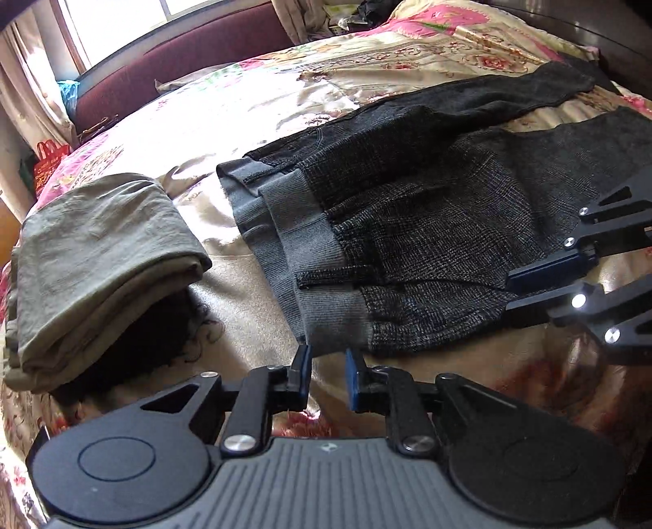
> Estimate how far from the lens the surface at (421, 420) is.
2.7 in.
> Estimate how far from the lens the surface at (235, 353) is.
7.5 in.
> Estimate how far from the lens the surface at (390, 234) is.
8.2 in.
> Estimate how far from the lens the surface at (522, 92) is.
15.2 in.
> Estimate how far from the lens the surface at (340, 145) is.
9.6 in.
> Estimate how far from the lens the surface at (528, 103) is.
13.9 in.
